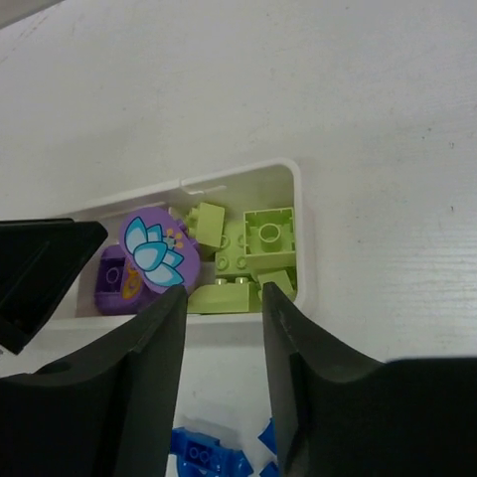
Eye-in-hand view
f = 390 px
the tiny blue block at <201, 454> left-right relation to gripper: left
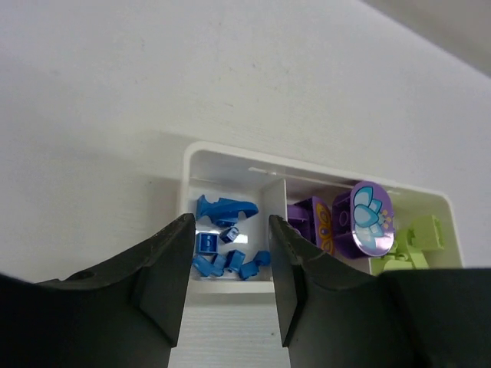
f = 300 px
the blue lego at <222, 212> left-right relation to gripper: left
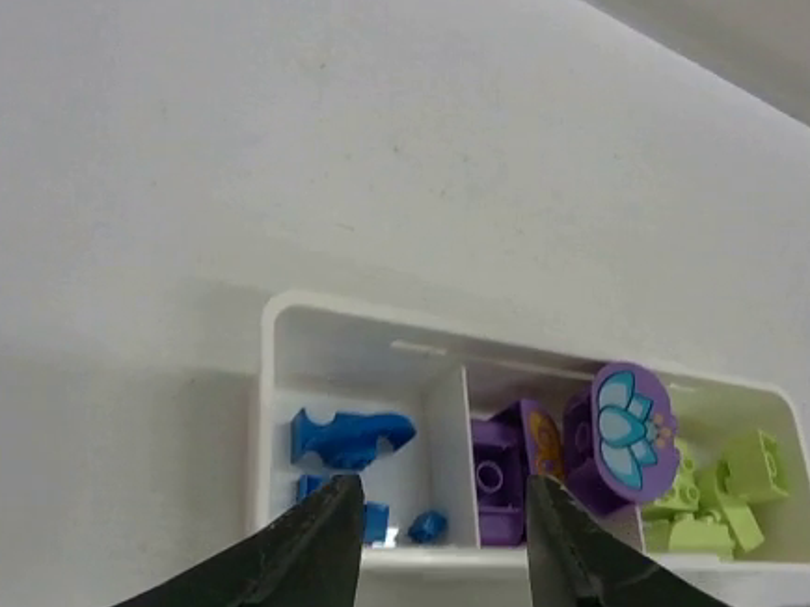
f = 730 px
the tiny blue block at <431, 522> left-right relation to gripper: left
